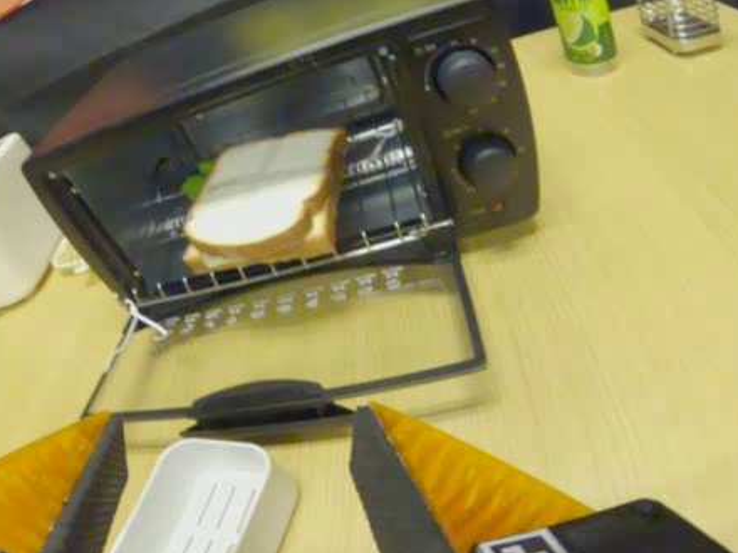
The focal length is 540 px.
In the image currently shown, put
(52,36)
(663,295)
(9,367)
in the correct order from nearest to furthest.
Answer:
(663,295)
(9,367)
(52,36)

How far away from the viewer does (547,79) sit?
22.17 inches

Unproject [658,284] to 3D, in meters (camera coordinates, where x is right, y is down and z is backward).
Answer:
(0.188, 0.013, -0.309)

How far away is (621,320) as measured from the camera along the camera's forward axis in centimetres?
30.0

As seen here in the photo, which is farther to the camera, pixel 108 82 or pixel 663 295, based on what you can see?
pixel 108 82

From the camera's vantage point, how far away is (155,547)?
244 mm

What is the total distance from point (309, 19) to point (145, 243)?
256mm

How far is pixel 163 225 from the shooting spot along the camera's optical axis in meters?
0.46

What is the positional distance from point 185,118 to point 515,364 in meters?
0.26

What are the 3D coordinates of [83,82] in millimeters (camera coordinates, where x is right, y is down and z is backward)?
(-429, -337, -691)

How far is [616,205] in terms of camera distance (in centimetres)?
38.0

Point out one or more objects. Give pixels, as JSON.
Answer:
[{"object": "open toaster oven", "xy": [307, 131]}]

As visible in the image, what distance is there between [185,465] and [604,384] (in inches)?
9.29

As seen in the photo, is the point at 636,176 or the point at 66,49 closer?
the point at 636,176

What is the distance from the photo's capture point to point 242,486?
281mm

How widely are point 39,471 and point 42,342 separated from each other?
44.8cm

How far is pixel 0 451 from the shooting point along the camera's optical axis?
346mm

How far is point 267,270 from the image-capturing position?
386 millimetres
